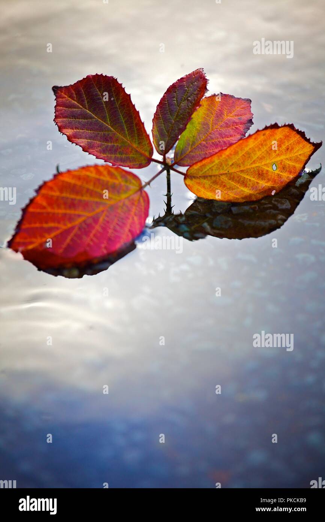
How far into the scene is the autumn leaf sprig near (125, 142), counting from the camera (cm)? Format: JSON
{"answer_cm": 37.5}

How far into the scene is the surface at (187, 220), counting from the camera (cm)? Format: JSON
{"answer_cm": 36.8}

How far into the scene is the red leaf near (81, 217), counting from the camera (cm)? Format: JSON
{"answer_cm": 34.0}

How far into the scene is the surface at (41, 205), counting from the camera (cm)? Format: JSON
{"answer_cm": 33.6}

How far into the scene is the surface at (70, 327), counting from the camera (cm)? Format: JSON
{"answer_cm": 33.3}

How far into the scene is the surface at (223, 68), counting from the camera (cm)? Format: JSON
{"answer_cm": 46.3}

